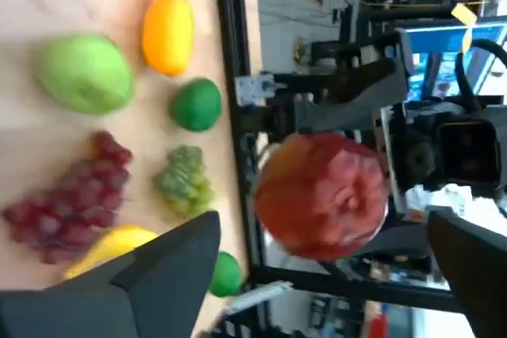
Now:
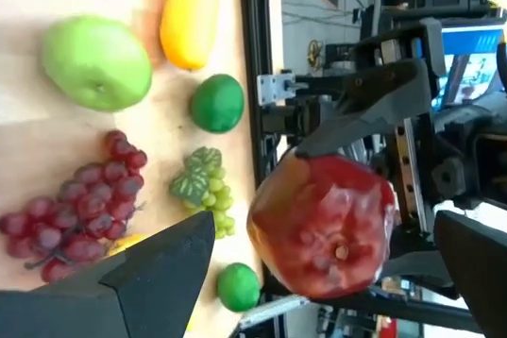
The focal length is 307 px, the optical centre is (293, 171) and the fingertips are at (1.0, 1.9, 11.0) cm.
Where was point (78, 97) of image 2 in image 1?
[70, 103]
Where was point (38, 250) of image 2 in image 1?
[39, 236]
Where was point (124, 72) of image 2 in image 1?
[109, 80]
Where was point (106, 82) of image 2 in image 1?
[94, 89]
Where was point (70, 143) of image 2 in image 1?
[63, 143]
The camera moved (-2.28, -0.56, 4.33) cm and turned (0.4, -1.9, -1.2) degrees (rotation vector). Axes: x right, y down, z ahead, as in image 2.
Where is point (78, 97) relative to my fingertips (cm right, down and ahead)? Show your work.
Same point in image 1: (70, 103)
Lens distortion: small
Corrected for the turn = (70, 103) rotated by (-0.4, 1.9, 1.2) degrees = (87, 102)
Disparity in x = 87 - 78 = 9 px, too small to triangulate
Depth by eye ~ 23.4 cm
Right of the camera ~ -16.6 cm
Down from the camera ~ -5.7 cm
From the fingertips = (right, down, depth) - fingertips = (-16.6, -5.7, 23.4) - (1.0, 1.9, 11.0) = (-17.6, -7.6, 12.4) cm
Would the fingertips close on that exact spot? no
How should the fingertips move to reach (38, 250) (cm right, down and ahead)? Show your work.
Same point in image 1: (39, 236)
Lens distortion: small
Corrected for the turn = (39, 236) rotated by (-0.4, 1.9, 1.2) degrees = (54, 231)
Disparity in y = 231 - 250 = -19 px
Pixels from centre = 231 - 171 = 60 px
Depth = (focal length * move down - pixels from centre * move ahead) / disparity = (307 * (-0.56) - 60 * 4.33) / (-19) = (-171.92 - 259.8) / (-19) = -431.72 / (-19) = 22.7 cm
Right of the camera ~ -19.1 cm
Down from the camera ~ 5.9 cm
From the fingertips = (right, down, depth) - fingertips = (-19.1, 5.9, 22.7) - (1.0, 1.9, 11.0) = (-20.1, 4.0, 11.7) cm
Would the fingertips close on that exact spot? no
